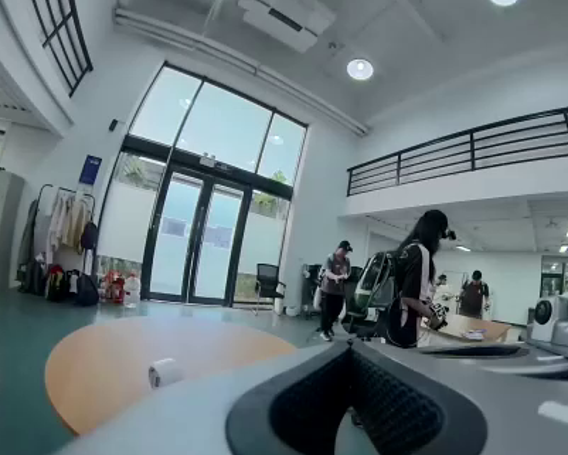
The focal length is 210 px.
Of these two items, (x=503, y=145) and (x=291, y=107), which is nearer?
(x=503, y=145)

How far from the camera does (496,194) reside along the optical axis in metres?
1.927

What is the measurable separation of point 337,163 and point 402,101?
2.061 m

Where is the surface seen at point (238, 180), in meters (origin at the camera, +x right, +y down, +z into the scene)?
(-0.894, -0.904, 4.268)

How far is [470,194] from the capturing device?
2269 mm

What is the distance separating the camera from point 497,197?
191.9cm

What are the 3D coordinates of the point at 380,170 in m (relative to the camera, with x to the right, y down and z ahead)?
(1.958, -1.233, 4.096)

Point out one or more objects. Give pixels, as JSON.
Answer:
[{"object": "table", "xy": [106, 380]}]

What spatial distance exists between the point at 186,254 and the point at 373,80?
5.306 metres

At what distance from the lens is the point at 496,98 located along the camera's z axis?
2.010 m

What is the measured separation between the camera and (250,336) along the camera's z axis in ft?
3.515

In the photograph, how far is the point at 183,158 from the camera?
3.831m

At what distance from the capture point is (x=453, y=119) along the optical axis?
2704mm

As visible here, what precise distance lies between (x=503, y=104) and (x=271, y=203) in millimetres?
4579

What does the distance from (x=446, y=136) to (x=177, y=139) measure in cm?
467.6

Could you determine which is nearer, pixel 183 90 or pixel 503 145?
pixel 503 145

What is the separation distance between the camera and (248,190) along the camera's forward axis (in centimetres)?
436.2

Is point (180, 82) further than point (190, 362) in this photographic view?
Yes
